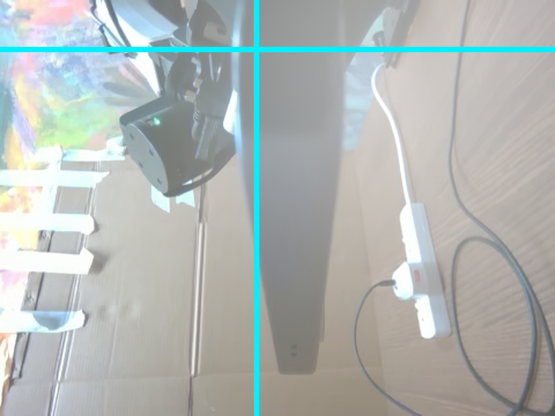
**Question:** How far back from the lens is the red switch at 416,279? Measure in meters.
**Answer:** 0.533

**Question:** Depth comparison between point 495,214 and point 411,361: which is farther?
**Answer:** point 411,361

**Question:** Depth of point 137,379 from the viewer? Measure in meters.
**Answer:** 0.879

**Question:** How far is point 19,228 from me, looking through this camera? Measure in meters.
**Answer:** 1.033

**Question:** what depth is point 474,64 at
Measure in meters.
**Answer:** 0.431

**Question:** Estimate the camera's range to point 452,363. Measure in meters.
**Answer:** 0.513

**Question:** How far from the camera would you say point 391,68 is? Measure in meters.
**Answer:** 0.734

